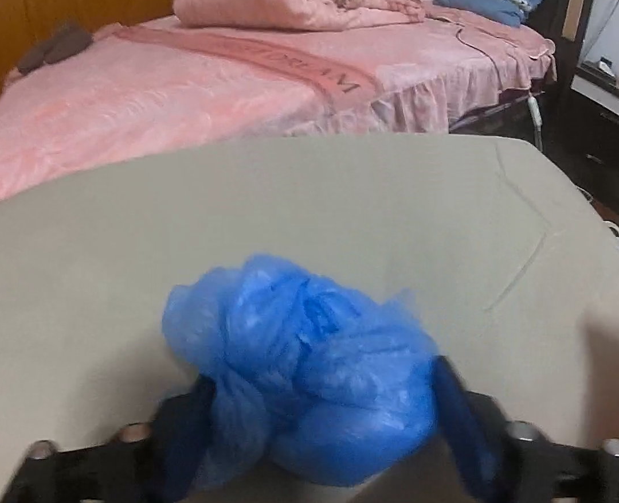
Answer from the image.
Operator: Can you tell me which is farther away, the grey table seen at (58, 292) or the crumpled blue plastic bag seen at (305, 367)?
Robot: grey table
Operator: Checking: how far is the surface at (266, 16) from my camera right now (millimetres)? Digits only.
Robot: 740
Operator: the surface at (574, 109) further than 500mm from cam
Robot: Yep
Operator: Give me the range from the camera to the surface at (325, 206). (Unit: millimetres) Digits only.
Robot: 193
Operator: Judging from the image, how far is the grey table seen at (58, 292) from the surface at (31, 218) (millimetres)? Digits only.
Robot: 96
Operator: What distance separates the surface at (246, 292) from the camera (millimetres)? Digits only.
Robot: 99
